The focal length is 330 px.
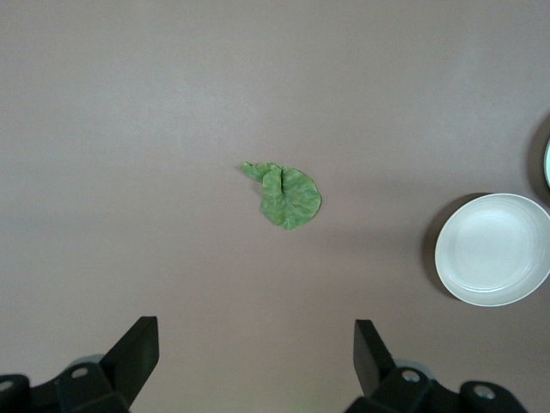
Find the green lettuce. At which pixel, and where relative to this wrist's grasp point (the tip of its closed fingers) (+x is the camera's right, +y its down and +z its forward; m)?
[287, 196], offset (0.027, -0.085, 0.406)

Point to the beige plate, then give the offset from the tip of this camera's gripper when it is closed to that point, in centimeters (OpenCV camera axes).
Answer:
[492, 249], offset (37.8, 0.6, 40.0)

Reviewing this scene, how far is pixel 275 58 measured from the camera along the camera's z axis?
53.7 cm

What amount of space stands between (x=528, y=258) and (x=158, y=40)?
71.8 centimetres

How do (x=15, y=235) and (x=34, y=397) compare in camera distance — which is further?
(x=15, y=235)

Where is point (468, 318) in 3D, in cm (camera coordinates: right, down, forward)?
(34.7, 19.7, 60.0)

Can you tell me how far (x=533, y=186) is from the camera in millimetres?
550

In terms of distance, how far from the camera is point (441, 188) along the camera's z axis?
56.0cm

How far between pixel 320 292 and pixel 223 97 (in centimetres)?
38.1

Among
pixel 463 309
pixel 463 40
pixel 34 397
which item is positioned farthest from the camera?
pixel 463 309

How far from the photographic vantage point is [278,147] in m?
0.563

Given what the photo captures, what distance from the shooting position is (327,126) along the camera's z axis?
0.552 m

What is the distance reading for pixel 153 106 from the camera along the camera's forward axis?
56.1 cm

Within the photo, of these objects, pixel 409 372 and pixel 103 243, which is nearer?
pixel 409 372

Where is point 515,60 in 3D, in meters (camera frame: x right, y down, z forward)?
(0.372, -0.234, 0.517)

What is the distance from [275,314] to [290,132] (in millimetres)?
332

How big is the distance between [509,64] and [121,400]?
0.654m

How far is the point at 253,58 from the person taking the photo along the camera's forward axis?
1.766 ft

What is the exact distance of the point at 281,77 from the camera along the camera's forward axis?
54.1 cm
